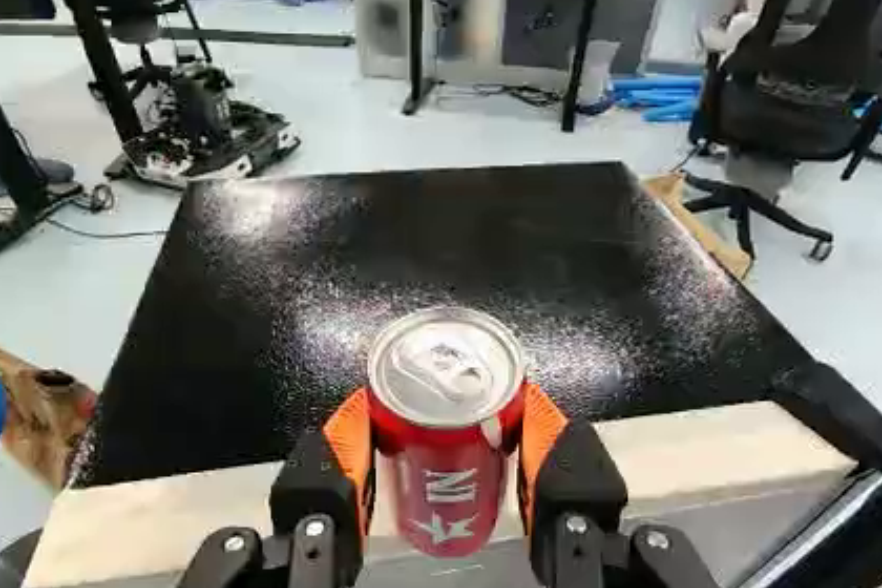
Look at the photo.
The segment joining the brown bag at x=51, y=406 and the can at x=448, y=364 has a length of 106.9cm.
The can at x=448, y=364 measures 4.7cm across.
